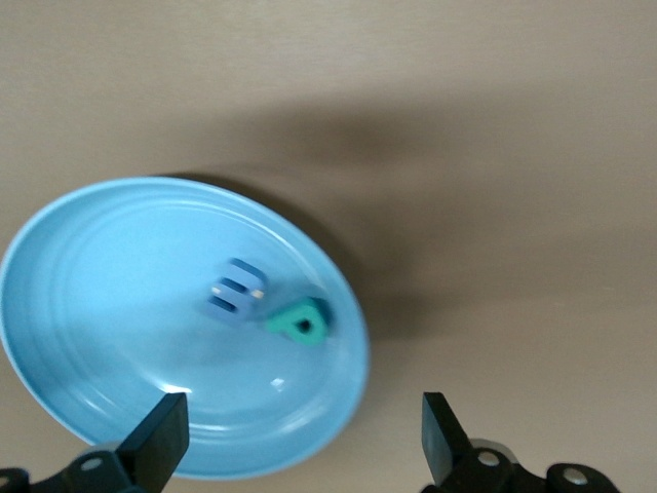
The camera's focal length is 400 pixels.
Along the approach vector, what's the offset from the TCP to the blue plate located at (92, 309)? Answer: 6.1cm
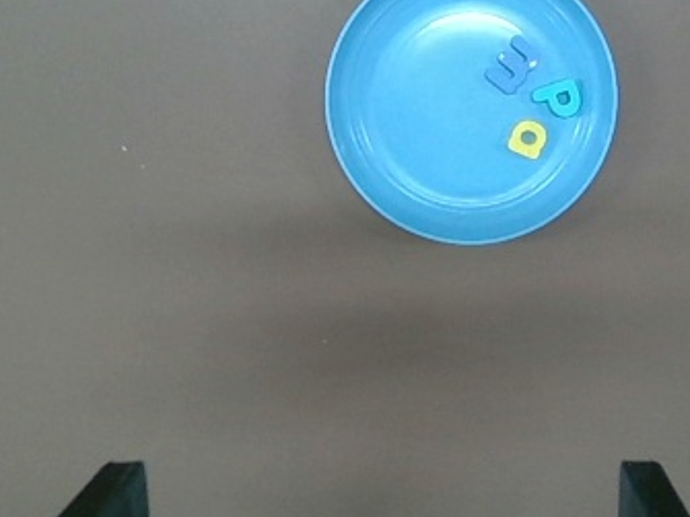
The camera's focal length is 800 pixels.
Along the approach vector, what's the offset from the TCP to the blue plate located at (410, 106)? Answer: 40.1cm
